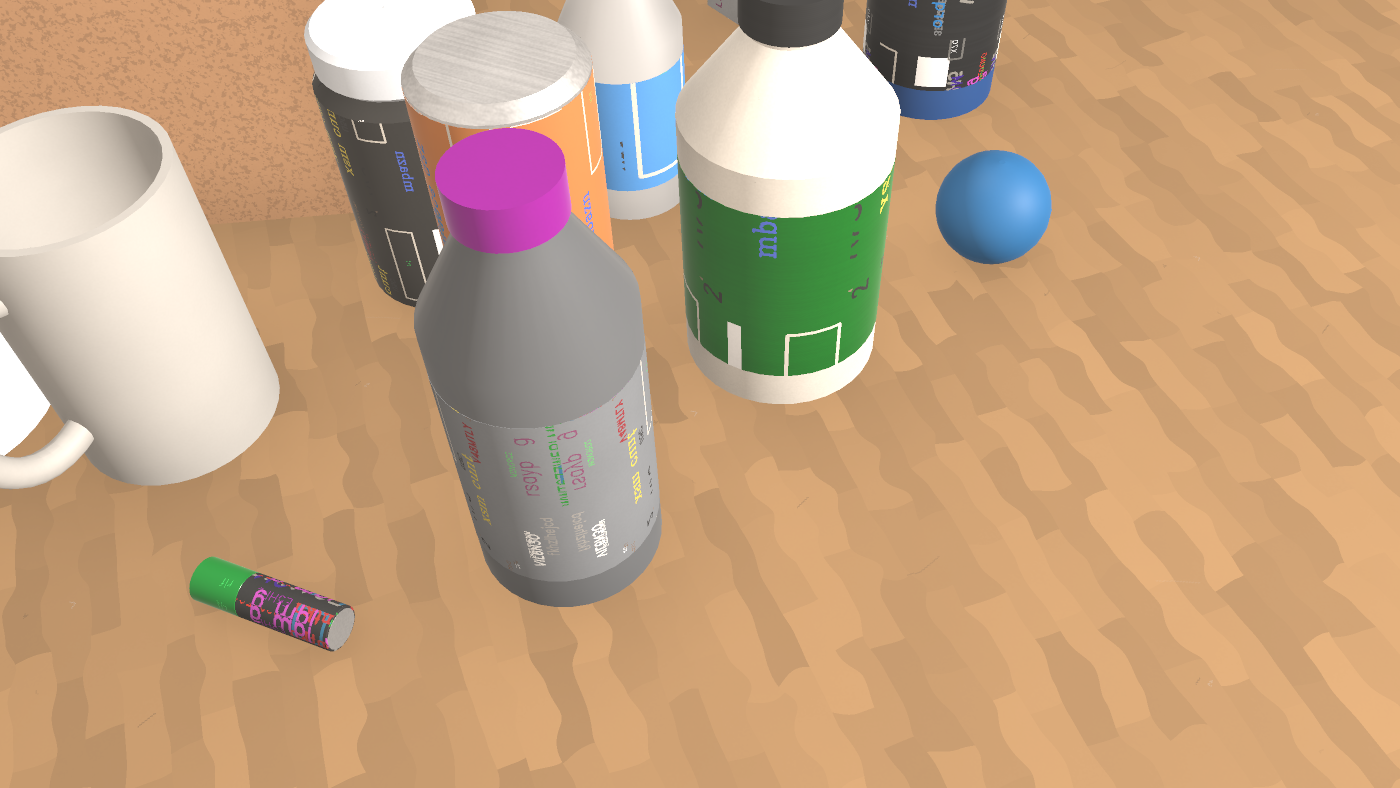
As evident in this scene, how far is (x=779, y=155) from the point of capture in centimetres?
33.6

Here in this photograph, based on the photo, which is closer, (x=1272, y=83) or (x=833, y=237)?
(x=833, y=237)

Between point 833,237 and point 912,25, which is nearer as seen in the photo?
point 833,237

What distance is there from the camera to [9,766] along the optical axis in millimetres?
334

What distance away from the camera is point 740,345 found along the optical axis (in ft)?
1.296

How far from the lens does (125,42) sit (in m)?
0.421

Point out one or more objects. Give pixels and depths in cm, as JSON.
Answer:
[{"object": "battery", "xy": [272, 603], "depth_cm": 35.0}]

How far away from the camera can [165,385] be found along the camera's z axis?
368 millimetres

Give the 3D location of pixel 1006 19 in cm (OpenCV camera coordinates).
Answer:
(14.8, -18.1, 56.8)

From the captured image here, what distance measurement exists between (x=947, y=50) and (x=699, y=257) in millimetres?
182

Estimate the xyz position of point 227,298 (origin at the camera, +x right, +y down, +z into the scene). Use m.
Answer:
(-0.153, -0.031, 0.380)

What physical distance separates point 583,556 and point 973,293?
0.193 metres

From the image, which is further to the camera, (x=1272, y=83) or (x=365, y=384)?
(x=1272, y=83)

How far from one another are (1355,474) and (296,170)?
0.403 m

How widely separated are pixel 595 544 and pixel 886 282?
0.174 m

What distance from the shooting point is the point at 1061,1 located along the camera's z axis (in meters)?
0.577

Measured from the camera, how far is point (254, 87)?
0.439 meters

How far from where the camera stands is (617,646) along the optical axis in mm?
353
